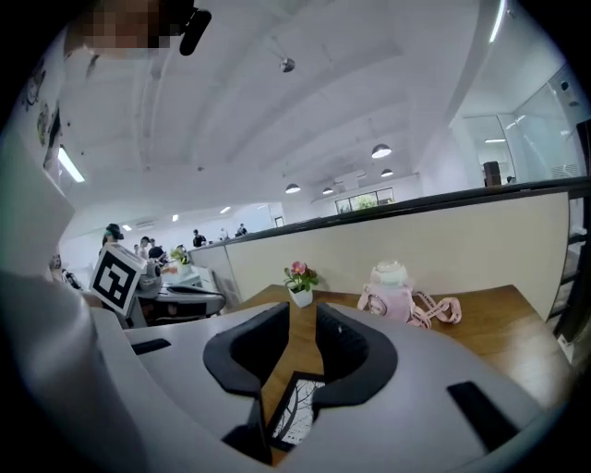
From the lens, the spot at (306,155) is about 443 cm away.
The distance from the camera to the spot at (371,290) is 29 cm.
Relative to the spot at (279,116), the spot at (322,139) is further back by 96 cm.
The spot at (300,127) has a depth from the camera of 317 cm.
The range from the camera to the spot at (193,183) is 348 cm.
